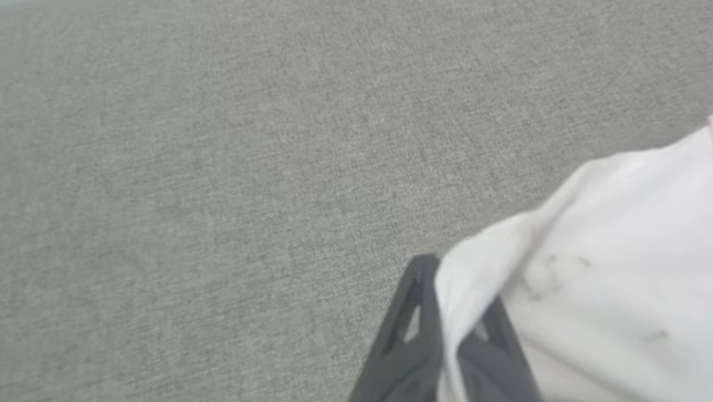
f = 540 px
(1) In terms of distance from the camera, does the surface at (662,245) exceed the surface at (608,63)?
Solution: no
(2) If I'm looking through this camera, how far away is the surface at (114,361), in mm?
Solution: approximately 171mm
(3) Can you tell me which is farther away, the surface at (531,31) or the surface at (583,239)?
Solution: the surface at (531,31)
(4) What's the z-distance of the surface at (561,86) from the camera, in mm?
Solution: approximately 211mm
(5) Find the distance between the surface at (219,75) and the camera. In mm, please.
Solution: approximately 259mm
